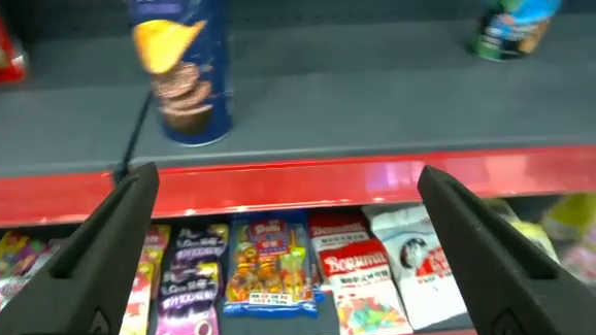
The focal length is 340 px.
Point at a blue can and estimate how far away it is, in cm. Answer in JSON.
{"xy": [179, 32], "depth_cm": 21.9}
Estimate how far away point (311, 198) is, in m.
0.279
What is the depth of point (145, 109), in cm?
33.1
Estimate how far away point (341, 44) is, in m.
0.428
